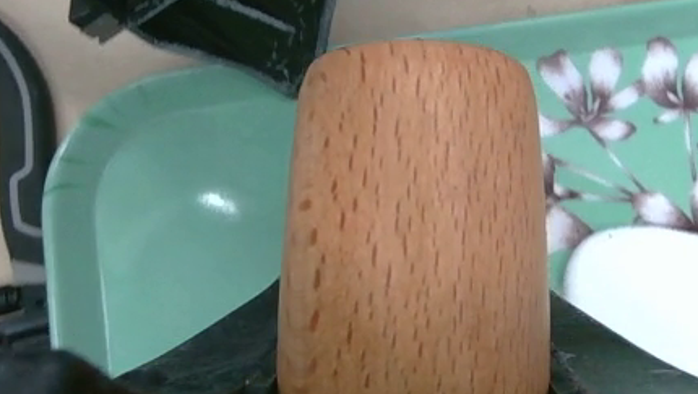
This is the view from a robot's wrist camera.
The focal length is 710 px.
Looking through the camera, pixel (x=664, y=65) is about 25.8 centimetres away.
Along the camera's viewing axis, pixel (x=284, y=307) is 8.8 centimetres out.
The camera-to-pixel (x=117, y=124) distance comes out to 25.6 centimetres.
